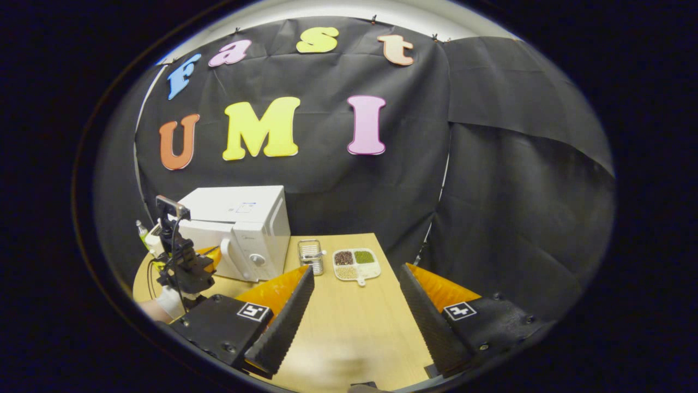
What depth would a depth sensor at the camera report for the surface at <381, 326>? Round it. Tell me briefly.
Around 13 inches.

Between the surface at <425, 109> and the microwave near <239, 230>, what's the distance? Round it. Tell me briefly.
Estimated: 37 inches.

Is distance camera to the surface at <351, 220> smaller than 50 inches?
yes

Tell me the distance from the viewpoint to the microwave near <239, 230>. Round it. Tell me briefly.
14 inches from the camera.

closer to camera: the surface at <242, 173> or the surface at <440, 241>? Tell me briefly.
Should be the surface at <242, 173>.

What distance separates the surface at <288, 107> from the camera? Round it. Tell me briefly.
Close to 24 inches.

What depth would a depth sensor at the camera report for the surface at <482, 285>? Round it. Tell me briefly.
Roughly 22 inches from the viewpoint.

What's the depth of the surface at <425, 109> in this frame? Round it. Tell me briefly.
Looks like 28 inches.

